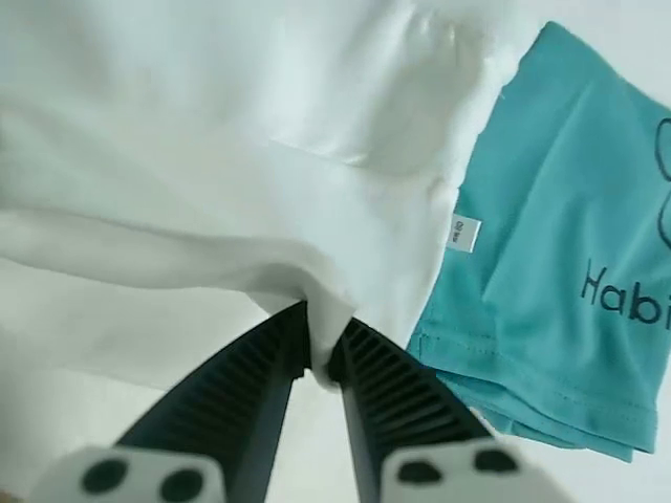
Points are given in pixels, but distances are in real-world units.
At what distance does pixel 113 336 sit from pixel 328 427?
0.094 metres

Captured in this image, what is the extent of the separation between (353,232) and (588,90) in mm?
111

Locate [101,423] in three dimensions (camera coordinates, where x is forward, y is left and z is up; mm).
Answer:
(175, 91, -64)

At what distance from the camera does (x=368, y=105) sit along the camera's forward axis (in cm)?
16.7

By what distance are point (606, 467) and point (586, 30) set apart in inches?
8.81

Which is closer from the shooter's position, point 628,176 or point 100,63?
point 100,63

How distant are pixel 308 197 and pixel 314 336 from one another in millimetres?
59

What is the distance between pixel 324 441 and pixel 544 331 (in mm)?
106

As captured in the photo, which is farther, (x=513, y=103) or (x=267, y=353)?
(x=513, y=103)

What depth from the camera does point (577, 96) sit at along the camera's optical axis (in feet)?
0.608

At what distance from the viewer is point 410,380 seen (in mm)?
96

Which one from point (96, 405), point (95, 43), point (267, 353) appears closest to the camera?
point (267, 353)

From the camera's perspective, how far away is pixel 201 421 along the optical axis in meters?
0.083

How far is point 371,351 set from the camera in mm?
107

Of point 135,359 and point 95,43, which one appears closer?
point 95,43

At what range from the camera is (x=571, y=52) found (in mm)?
184

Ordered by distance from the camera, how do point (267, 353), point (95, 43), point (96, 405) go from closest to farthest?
point (267, 353) < point (95, 43) < point (96, 405)

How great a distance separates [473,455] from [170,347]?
0.452 feet

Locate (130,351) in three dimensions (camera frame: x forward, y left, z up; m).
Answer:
(0.175, 0.080, -0.037)

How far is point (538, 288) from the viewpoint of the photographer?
0.672ft

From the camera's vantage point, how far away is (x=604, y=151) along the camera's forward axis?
0.193 meters

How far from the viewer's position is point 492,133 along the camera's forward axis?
0.599 feet

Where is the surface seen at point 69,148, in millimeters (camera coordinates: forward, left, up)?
(143, 83, 31)
